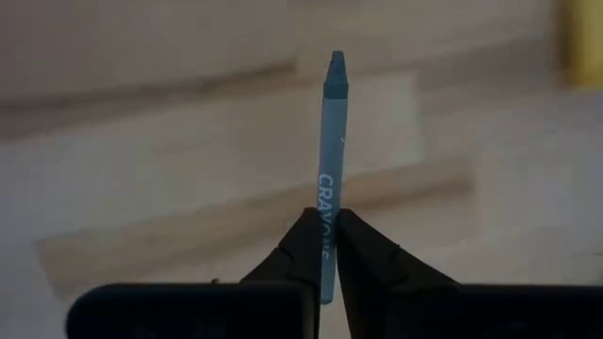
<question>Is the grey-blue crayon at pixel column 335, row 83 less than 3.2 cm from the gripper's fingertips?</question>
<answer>nope</answer>
